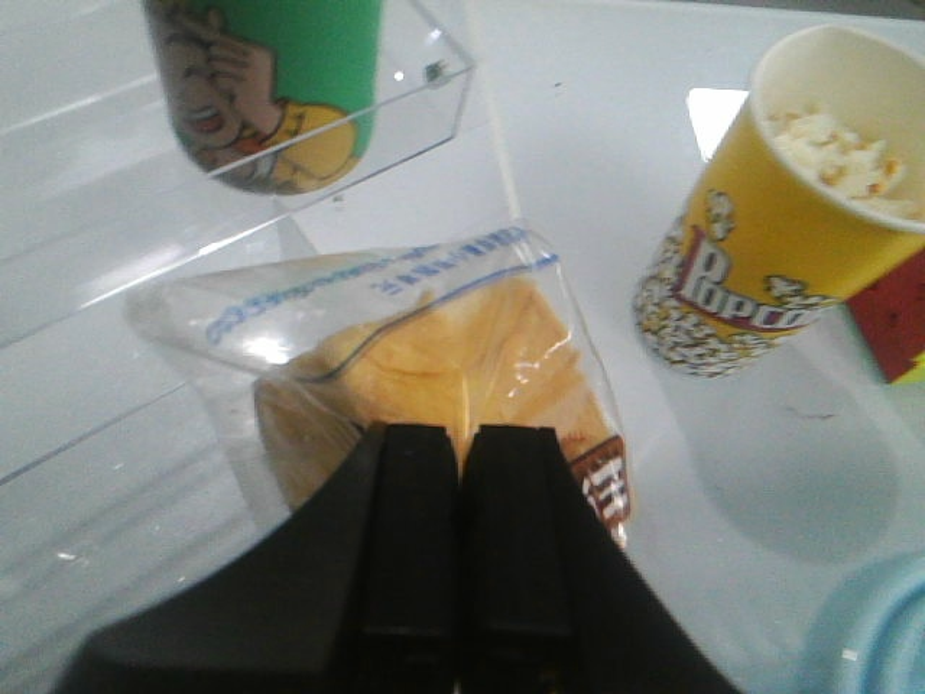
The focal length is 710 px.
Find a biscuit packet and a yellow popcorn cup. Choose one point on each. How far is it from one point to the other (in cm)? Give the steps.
Biscuit packet: at (460, 336), depth ≈ 17.5 cm
Yellow popcorn cup: at (769, 246), depth ≈ 32.7 cm
Gap in the image plane ≈ 14.6 cm
Depth gap = 32.7 − 17.5 = 15.2 cm
Straight-line distance = √(gap in the image plane² + depth gap²) = √(14.6² + 15.2²) = 21.1 cm
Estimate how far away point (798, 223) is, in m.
0.308
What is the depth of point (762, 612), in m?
0.379
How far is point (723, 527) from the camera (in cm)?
40.0
